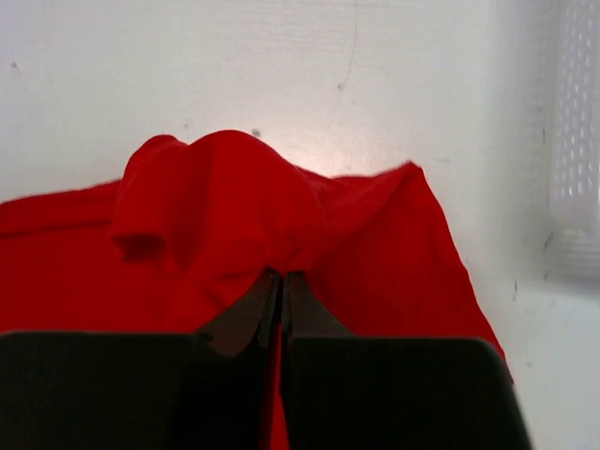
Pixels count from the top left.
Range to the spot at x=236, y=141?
0.181 m
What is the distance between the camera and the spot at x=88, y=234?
0.288 m
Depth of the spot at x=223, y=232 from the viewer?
0.176 m
